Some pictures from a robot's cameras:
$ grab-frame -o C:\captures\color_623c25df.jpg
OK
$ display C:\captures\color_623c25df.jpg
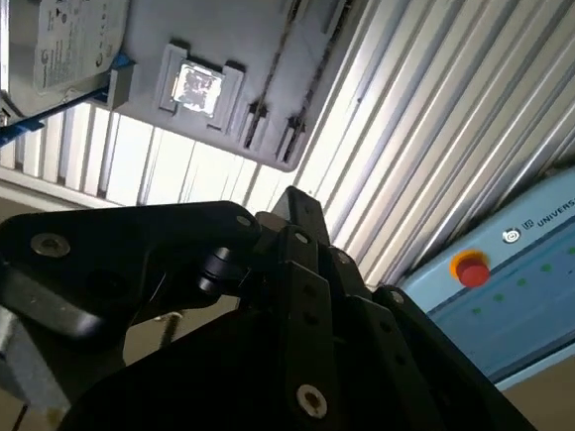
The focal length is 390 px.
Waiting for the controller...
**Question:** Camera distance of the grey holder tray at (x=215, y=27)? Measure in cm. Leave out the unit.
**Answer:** 31.1

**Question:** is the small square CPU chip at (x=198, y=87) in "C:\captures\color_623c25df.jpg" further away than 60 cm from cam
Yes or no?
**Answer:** no

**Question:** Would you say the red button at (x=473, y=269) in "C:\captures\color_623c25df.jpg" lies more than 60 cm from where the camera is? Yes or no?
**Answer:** no

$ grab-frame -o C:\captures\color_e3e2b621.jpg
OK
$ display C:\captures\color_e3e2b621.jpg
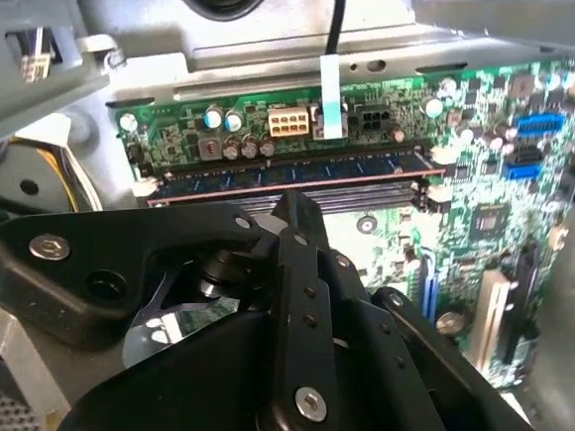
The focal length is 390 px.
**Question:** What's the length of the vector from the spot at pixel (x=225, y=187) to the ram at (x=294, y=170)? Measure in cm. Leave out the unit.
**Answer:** 3.4

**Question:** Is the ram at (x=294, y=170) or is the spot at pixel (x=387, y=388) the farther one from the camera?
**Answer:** ram at (x=294, y=170)

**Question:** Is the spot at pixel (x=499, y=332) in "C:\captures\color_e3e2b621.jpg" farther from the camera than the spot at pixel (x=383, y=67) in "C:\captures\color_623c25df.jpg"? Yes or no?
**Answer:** no

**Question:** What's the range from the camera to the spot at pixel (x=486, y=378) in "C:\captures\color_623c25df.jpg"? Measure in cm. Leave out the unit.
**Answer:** 9.2

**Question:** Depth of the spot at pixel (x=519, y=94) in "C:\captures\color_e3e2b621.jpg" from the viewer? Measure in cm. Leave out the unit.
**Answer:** 19.2

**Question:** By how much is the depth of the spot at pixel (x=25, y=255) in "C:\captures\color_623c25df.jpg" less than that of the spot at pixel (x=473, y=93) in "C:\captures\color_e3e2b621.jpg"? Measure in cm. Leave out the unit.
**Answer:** 12.7

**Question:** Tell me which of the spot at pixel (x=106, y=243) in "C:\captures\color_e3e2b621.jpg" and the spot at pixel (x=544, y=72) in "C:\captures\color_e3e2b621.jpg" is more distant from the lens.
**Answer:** spot at pixel (x=544, y=72) in "C:\captures\color_e3e2b621.jpg"

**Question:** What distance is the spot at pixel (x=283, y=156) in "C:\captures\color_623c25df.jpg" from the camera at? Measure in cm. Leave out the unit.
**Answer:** 34.2

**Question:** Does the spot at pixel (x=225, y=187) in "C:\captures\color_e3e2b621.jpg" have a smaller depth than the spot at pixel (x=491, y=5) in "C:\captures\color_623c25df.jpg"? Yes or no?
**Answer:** yes

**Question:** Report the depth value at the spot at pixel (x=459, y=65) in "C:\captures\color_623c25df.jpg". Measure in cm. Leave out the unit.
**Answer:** 33.4

